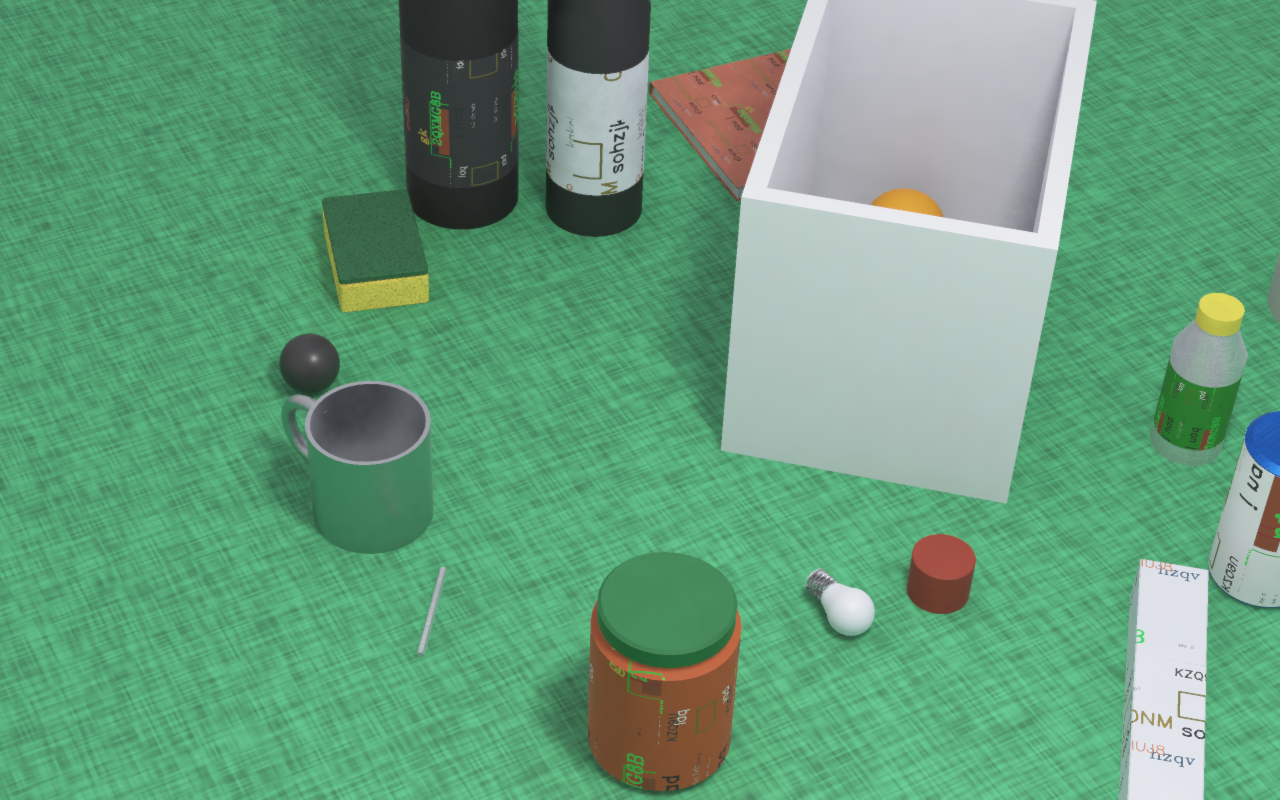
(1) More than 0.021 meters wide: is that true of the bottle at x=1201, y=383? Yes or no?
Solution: yes
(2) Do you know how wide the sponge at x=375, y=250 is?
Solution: 0.07 meters
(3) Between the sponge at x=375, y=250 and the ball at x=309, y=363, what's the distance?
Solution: 0.14 meters
